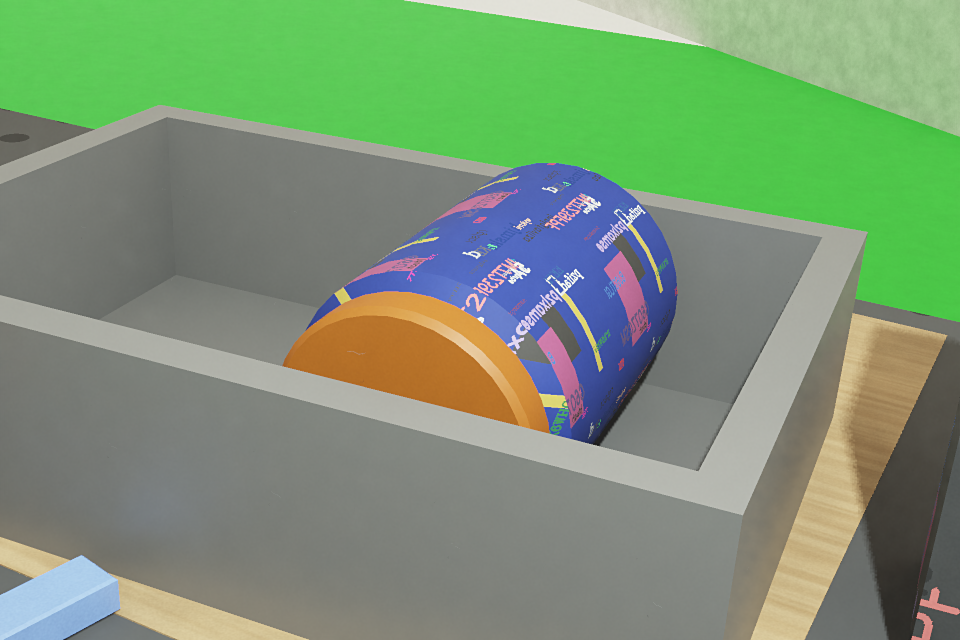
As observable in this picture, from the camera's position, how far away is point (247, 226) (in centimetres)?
54.4

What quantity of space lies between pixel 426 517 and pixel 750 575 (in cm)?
8.4

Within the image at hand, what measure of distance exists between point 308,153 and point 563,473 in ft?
0.84

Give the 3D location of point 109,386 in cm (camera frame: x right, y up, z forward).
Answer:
(-10.1, -1.8, 34.9)

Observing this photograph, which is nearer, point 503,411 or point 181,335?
point 503,411

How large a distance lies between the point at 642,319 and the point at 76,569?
0.19 metres

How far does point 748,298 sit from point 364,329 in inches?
6.86

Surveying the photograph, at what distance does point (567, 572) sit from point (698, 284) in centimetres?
18.7

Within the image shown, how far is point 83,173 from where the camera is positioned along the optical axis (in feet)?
1.63

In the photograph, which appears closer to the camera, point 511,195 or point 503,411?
point 503,411

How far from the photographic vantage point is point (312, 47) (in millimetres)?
4670

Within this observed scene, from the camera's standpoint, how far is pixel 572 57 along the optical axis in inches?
185.93

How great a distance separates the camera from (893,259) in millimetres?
3039

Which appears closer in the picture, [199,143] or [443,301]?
[443,301]

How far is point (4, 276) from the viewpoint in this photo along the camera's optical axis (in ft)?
1.53

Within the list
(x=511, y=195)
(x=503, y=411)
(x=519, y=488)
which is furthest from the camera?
(x=511, y=195)

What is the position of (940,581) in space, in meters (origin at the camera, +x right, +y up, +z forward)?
(0.118, -0.067, 0.331)

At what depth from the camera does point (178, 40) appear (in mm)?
4669

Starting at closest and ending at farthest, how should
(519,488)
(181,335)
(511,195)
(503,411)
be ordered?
(519,488), (503,411), (511,195), (181,335)

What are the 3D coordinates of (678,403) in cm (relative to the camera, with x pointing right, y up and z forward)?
(7.5, -3.1, 48.4)

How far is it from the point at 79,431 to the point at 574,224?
0.535ft

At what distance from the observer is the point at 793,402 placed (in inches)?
13.28

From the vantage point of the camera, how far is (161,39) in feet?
15.32
